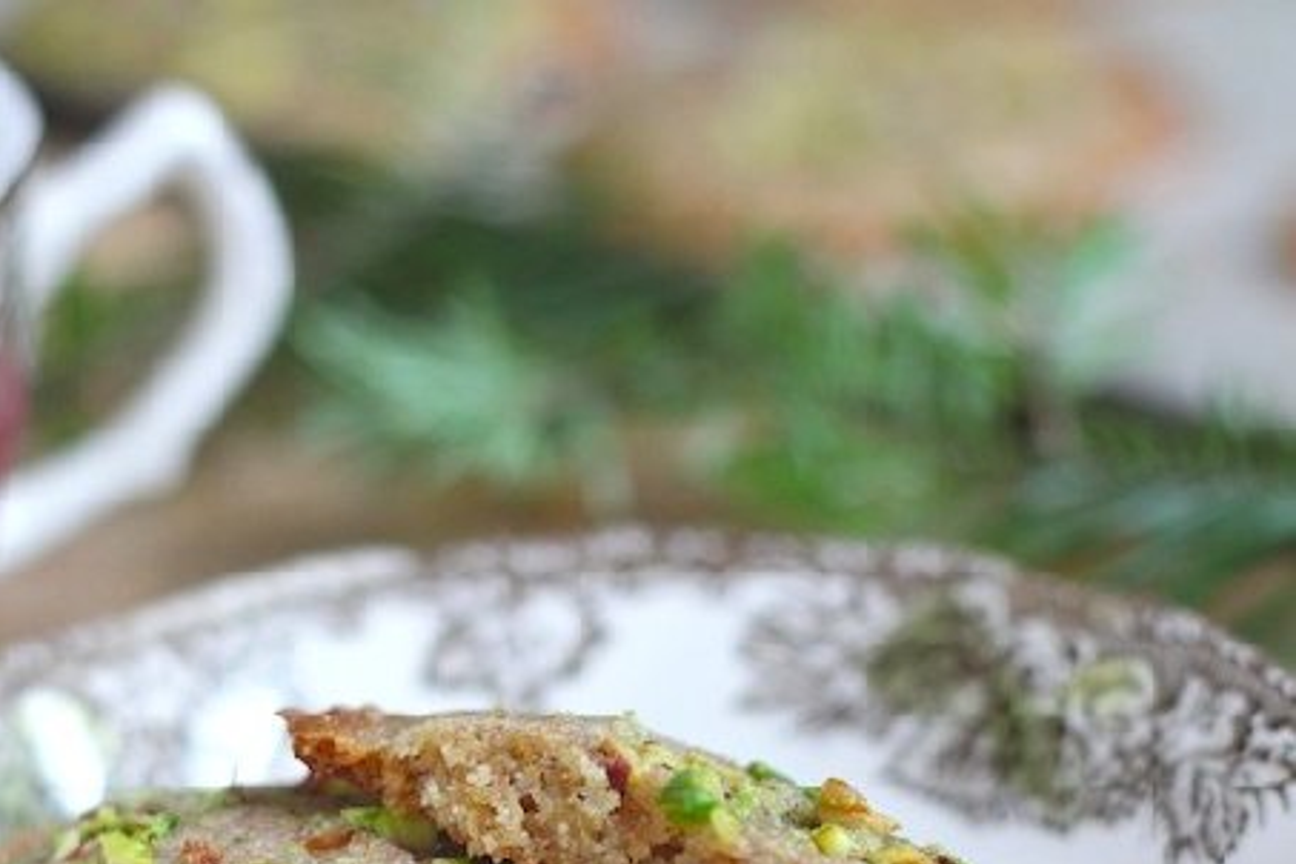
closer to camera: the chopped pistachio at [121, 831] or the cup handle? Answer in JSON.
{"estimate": "chopped pistachio"}
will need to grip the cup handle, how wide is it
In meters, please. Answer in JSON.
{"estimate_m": 0.026}
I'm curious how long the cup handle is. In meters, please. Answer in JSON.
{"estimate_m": 0.047}
